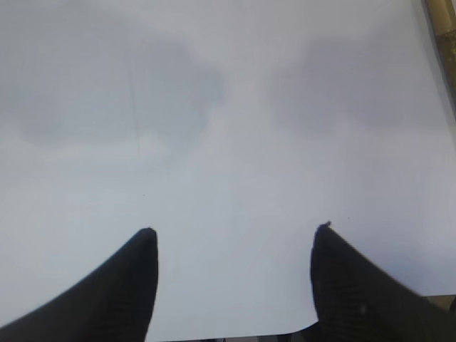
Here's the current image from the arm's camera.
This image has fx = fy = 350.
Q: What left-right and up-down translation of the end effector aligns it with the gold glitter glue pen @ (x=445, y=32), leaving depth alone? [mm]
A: right 132 millimetres; up 68 millimetres
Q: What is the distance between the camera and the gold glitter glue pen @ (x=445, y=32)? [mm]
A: 220 millimetres
